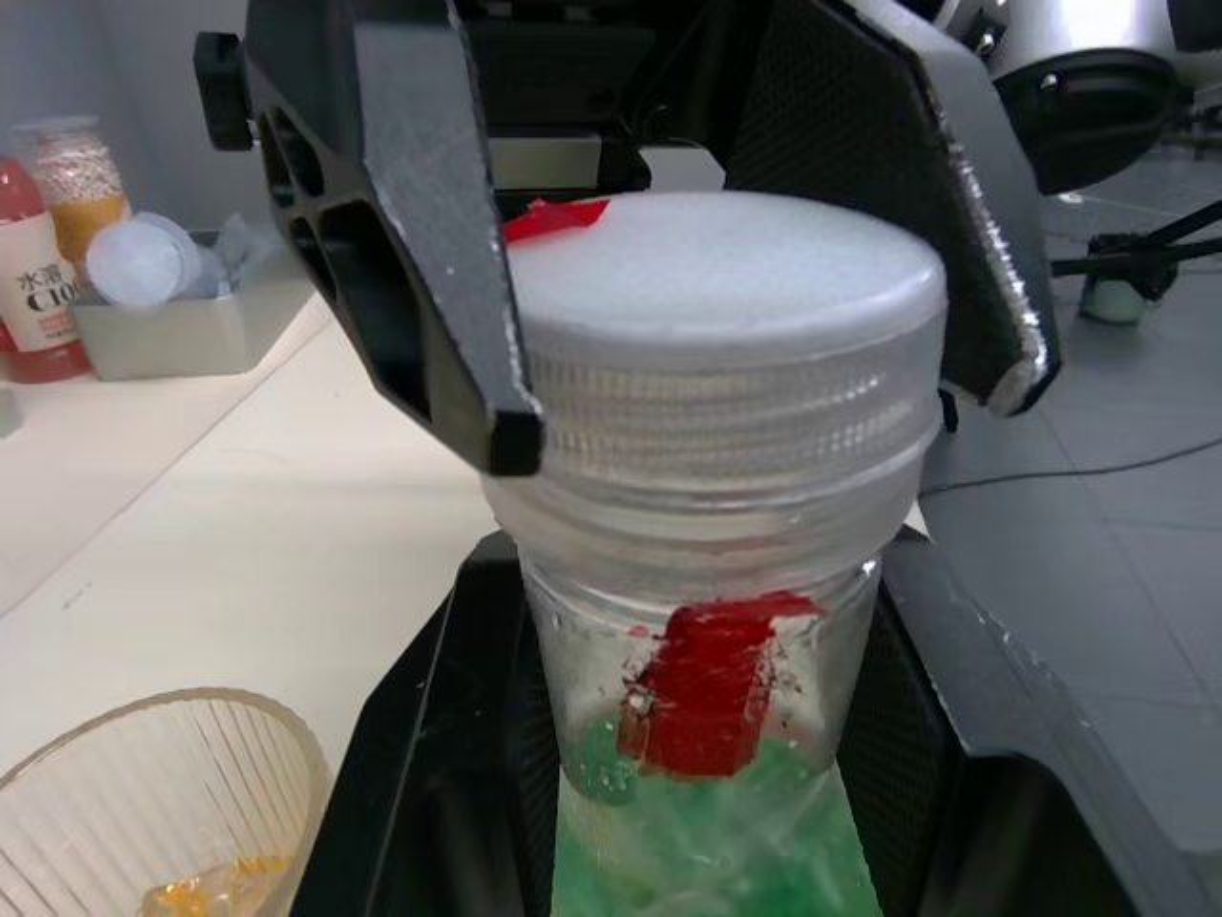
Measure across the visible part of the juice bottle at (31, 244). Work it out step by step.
Physical span ~ 13.4 cm
Endpoints: (22, 166), (49, 380)
Apparent span = sqrt((49 - 22)**2 + (380 - 166)**2) = 216 px
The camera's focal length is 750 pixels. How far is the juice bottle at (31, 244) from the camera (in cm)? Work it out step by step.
Distance from the camera = focal length * physical span / apparent span = 750 * 13.4 / 216 = 46.5 cm
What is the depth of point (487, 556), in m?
0.070
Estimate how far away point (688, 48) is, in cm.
9.9
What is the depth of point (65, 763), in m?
0.153
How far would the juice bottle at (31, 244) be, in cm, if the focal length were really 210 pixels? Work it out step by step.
Distance from the camera = focal length * physical span / apparent span = 210 * 13.4 / 216 = 13.0 cm
